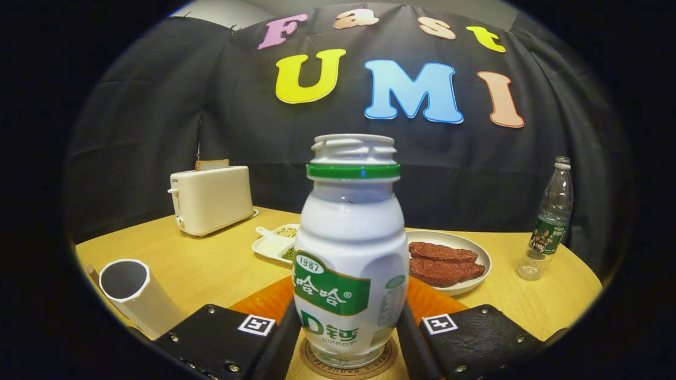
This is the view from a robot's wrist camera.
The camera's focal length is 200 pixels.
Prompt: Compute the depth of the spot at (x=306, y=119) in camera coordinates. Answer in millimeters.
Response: The camera is 672mm from the spot at (x=306, y=119).

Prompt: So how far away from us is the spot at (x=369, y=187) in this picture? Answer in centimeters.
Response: Maybe 7.2cm.

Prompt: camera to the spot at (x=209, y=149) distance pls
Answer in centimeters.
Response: Roughly 85.3cm from the viewpoint.

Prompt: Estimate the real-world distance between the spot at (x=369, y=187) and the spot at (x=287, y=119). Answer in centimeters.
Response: Close to 72.9cm.

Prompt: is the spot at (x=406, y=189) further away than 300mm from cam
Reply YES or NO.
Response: YES.

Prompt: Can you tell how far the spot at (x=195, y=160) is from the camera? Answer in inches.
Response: About 34.4in.

